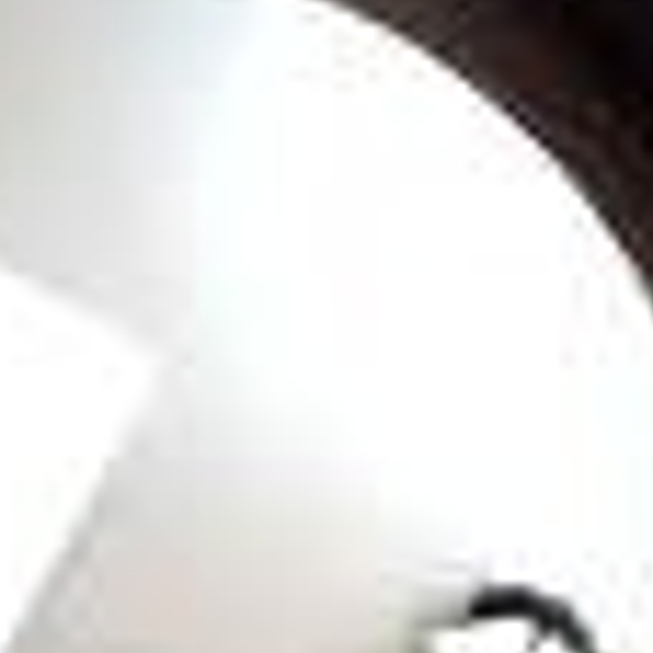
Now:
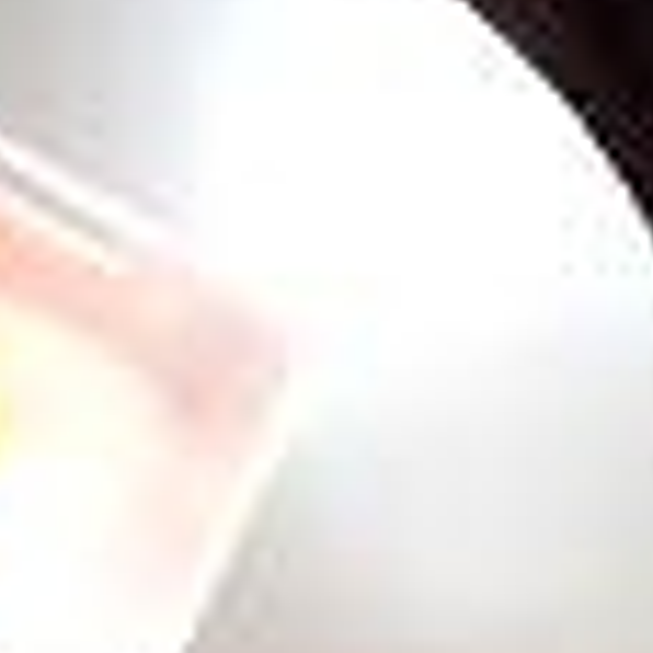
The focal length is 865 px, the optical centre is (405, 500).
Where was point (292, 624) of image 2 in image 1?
[206, 589]
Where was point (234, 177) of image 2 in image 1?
[117, 191]
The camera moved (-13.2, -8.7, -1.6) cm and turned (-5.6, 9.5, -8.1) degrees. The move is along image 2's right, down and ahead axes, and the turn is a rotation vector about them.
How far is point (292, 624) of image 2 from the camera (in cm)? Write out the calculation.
Same point in image 1: (206, 589)
Lens distortion: small
Without the rotation = (206, 589) rotated by (5.6, -9.5, 8.1) degrees = (44, 466)
Shift in x = 44 − 292 = -248 px
Pixels from centre = 44 − 405 = -361 px
Depth = (focal length × move right − pixels from centre × move ahead) / shift = (865 × (-13.2) − (-361) × (-1.6)) / (-248) = (-11418 − 577.6) / (-248) = -11995.6 / (-248) = 48.4 cm
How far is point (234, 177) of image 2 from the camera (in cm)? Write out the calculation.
Same point in image 1: (117, 191)
Lens distortion: too large to triangulate
Estimated depth ≈ 47.4 cm
